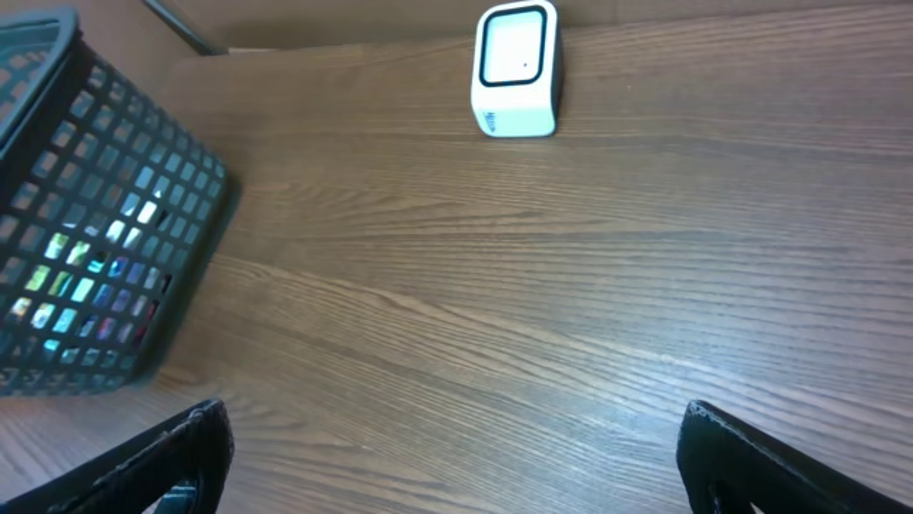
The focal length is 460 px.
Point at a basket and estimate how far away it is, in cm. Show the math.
Position in the image: (116, 184)
Edges: (114, 70), (114, 389)
Span in the image = 389 - 70 = 319 px
Physical span ~ 37.9 cm
Depth = focal length * physical span / span in the image = 460 * 37.9 / 319 = 54.7 cm
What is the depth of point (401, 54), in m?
0.676
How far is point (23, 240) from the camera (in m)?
0.458
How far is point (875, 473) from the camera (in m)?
0.317
